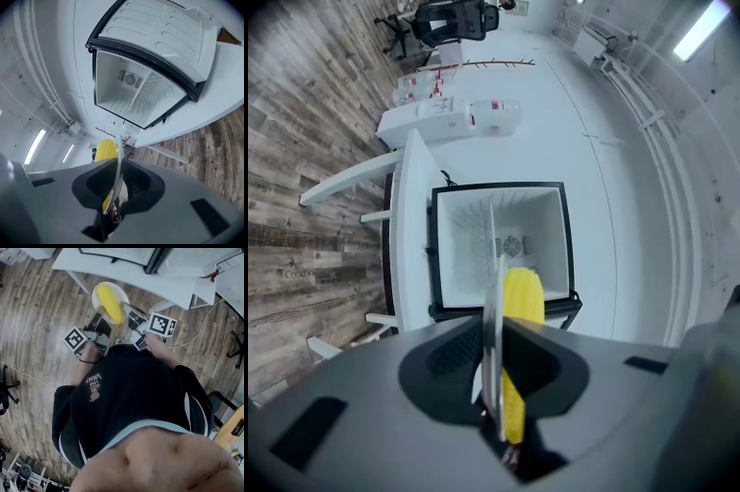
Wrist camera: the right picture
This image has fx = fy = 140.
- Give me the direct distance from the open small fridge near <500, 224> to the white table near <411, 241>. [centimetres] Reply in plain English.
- From the open small fridge near <500, 224> to the white table near <411, 241> it is 41 centimetres.
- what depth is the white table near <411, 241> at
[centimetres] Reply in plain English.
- The white table near <411, 241> lies at roughly 36 centimetres from the camera.
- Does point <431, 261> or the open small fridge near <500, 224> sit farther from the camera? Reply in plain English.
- In this photo, of point <431, 261> and the open small fridge near <500, 224>, the more distant one is the open small fridge near <500, 224>.
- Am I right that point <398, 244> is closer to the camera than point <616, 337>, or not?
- yes
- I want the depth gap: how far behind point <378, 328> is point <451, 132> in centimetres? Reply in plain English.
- Seen from the camera, point <451, 132> lies further off than point <378, 328> by about 24 centimetres.
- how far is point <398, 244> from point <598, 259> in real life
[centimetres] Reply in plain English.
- Measured in 3D, the distance from point <598, 259> to point <398, 244> is 144 centimetres.
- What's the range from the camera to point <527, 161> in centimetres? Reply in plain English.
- From the lens, point <527, 161> is about 117 centimetres away.
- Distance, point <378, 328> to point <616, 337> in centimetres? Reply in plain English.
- As the crow flies, point <378, 328> to point <616, 337> is 226 centimetres.
